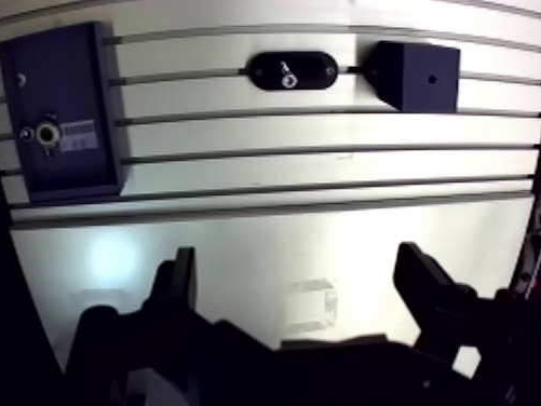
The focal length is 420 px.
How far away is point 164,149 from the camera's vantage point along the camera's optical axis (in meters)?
0.49

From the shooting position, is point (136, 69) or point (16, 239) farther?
point (16, 239)

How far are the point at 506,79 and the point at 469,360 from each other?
1.769 feet

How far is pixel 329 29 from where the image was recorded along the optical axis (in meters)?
0.46

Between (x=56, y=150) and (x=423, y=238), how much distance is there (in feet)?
1.71

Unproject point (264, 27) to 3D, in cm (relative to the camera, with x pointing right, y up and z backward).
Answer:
(-0.4, 20.3, -45.0)

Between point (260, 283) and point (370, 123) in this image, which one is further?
point (260, 283)

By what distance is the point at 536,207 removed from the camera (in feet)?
1.93

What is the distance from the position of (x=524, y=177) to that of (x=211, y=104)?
0.50m

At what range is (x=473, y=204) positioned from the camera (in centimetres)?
56.9

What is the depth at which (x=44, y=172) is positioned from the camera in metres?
0.47

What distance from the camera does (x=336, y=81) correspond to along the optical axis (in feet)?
1.57

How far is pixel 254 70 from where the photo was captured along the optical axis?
0.45 metres

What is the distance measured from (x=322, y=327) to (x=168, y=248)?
0.27 m

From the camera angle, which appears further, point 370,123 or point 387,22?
point 370,123

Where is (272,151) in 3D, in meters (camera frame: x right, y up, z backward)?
(0.003, 0.064, -0.513)

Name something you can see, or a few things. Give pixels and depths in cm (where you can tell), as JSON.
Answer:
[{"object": "black oval holder", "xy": [293, 71], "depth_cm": 45.2}, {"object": "metal ring fitting", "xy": [46, 135]}]

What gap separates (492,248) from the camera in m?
0.61
